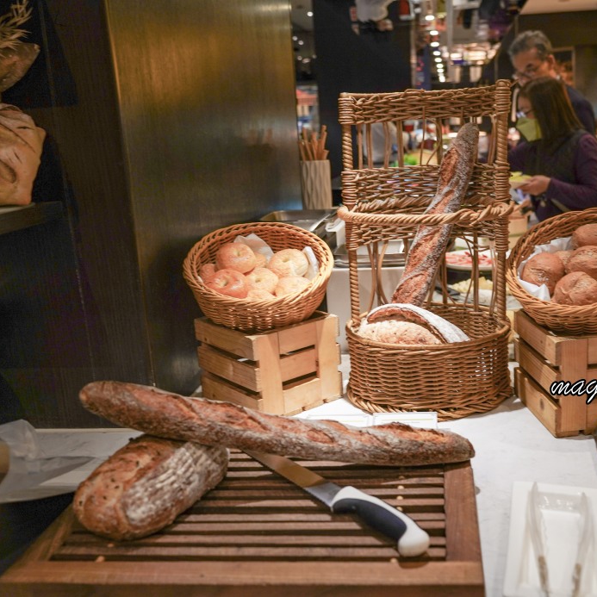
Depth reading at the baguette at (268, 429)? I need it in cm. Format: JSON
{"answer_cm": 125}
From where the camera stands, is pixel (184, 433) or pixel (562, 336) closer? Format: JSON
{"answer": "pixel (184, 433)"}
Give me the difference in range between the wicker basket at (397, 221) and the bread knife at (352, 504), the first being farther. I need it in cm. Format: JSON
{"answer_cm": 36}
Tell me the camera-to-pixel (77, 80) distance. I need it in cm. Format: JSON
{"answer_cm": 145}
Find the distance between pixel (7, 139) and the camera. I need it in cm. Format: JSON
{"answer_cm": 137}
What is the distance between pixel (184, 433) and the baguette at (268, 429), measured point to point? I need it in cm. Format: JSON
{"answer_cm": 11}
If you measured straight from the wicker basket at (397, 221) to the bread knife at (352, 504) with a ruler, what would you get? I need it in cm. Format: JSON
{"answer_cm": 53}
